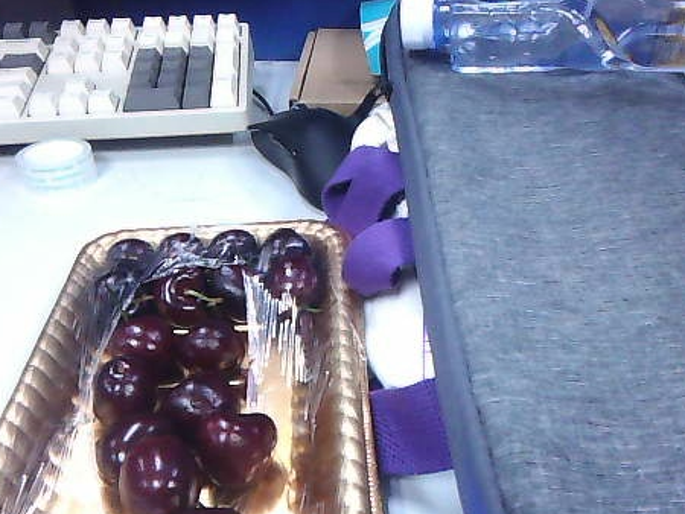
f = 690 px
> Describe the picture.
A gold tray of dark cherries partly covered in plastic wrap sits on a white desk beside a grey fabric item, with a keyboard, a black mouse-like object, purple straps and a clear bottle nearby.
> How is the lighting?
Bright, with some glare.
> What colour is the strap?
The strap is purple.
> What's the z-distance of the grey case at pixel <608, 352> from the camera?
It's about 21 cm away.
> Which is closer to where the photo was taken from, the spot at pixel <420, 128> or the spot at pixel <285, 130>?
The spot at pixel <420, 128> is closer.
